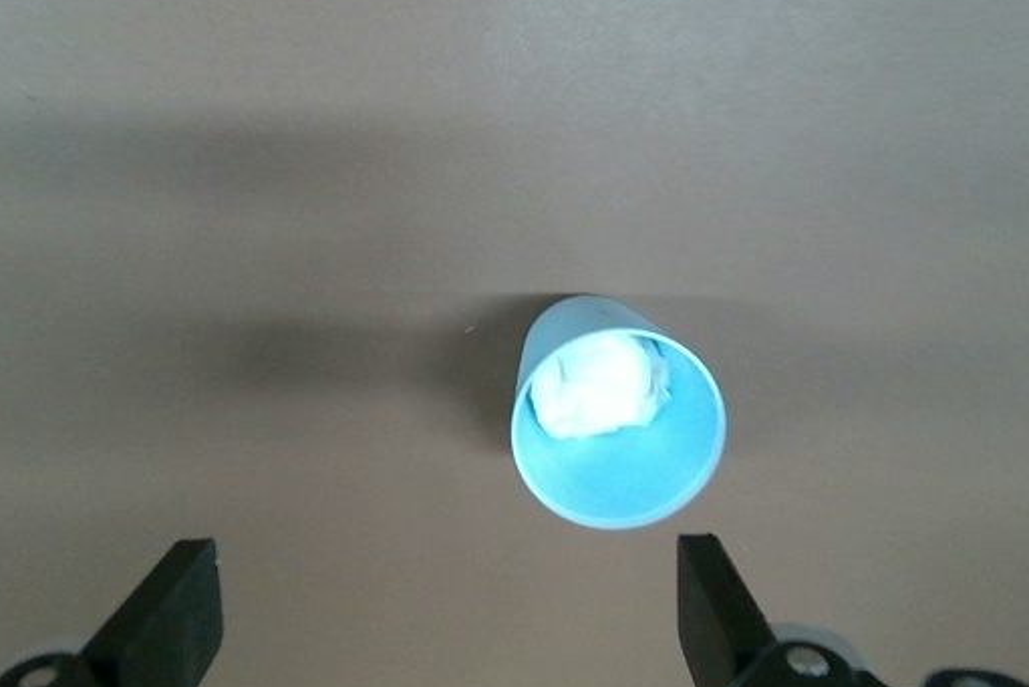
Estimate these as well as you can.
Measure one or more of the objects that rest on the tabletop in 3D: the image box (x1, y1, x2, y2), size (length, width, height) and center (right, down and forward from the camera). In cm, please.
light blue cup: [511, 296, 727, 530], [7.4, 7.4, 7.3], [3.7, 2.2, 32.3] cm

